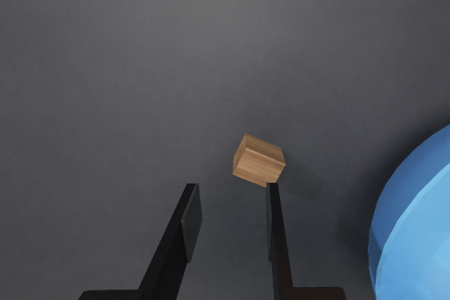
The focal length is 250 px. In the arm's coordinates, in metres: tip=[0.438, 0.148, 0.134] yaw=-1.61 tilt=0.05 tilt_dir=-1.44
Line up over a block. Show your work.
Block: at (258, 161)
Going straight down, the gripper lands at: (237, 140)
Gap right in the image: about 0.013 m
Gap up in the image: about -0.003 m
Image right, in the arm's axes = (cos(yaw), sin(yaw)) = (cos(-1.61), sin(-1.61)) = (-0.039, -0.999)
Image up, in the arm's axes = (-sin(yaw), cos(yaw)) = (0.999, -0.039)
Move = gap right * image right + gap up * image up = 0.013 * (-0.039, -0.999) + (-0.003) * (0.999, -0.039) = (-0.004, -0.013) m
Goal = tip + move = (0.438, 0.148) + (-0.004, -0.013) = (0.434, 0.135) m
Length of the move = sqrt((-0.004)^2 + (-0.013)^2) = 0.014 m
Lined up already (within 0.02 m)? 0.014 < 0.02, so yes
